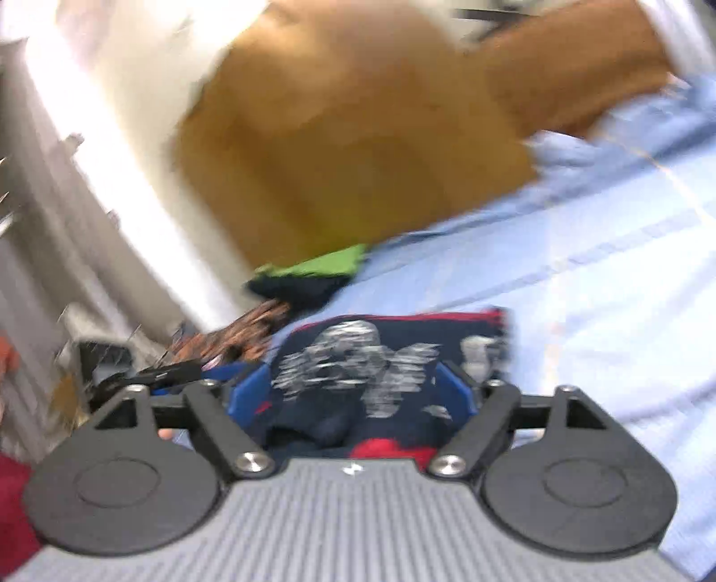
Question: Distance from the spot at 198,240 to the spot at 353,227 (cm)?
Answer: About 54 centimeters apart.

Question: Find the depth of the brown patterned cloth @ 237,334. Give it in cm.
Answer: Close to 63 centimeters.

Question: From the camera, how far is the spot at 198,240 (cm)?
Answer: About 97 centimeters.

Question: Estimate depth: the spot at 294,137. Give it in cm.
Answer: The depth is 64 centimeters.

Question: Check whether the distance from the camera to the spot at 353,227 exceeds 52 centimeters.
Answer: Yes.

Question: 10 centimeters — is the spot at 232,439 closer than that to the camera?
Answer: Yes.

